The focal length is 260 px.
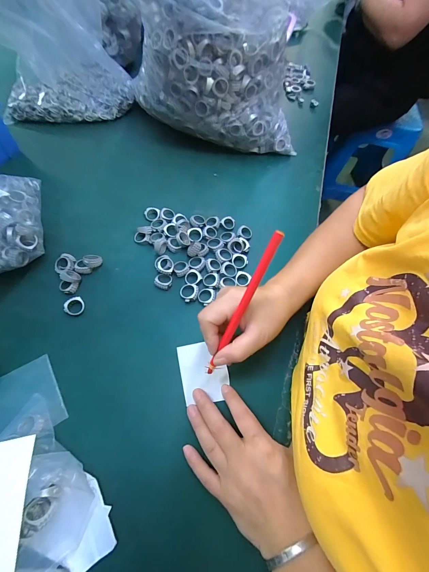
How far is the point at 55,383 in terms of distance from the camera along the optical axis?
11.55 inches

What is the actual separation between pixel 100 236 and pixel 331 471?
398 millimetres

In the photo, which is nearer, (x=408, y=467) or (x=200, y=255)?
(x=408, y=467)

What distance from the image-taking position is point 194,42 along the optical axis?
345 millimetres

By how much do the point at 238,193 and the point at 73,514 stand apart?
0.47 meters

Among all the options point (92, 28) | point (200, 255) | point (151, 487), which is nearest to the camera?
point (151, 487)

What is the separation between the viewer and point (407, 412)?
0.478 feet

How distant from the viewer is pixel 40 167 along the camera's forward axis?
463 mm

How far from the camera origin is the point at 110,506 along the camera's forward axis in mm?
244

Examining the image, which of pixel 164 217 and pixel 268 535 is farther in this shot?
pixel 164 217

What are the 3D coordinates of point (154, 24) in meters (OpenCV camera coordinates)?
(-0.085, -0.367, 0.359)

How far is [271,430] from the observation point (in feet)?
0.95

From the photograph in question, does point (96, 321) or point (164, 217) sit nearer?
point (96, 321)

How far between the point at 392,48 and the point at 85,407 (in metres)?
1.05

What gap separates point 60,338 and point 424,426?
0.35 meters

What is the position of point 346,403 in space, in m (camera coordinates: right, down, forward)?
(0.094, 0.084, 0.183)

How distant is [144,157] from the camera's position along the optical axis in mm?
505

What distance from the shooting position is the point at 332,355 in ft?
0.70

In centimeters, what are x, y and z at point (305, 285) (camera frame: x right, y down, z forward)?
(10.3, 0.0, 29.0)

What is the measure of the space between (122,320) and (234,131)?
36.1 cm

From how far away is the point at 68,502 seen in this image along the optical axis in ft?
0.78

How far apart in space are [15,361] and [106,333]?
0.11 metres

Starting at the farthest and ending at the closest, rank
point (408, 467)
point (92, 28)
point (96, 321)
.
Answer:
1. point (92, 28)
2. point (96, 321)
3. point (408, 467)
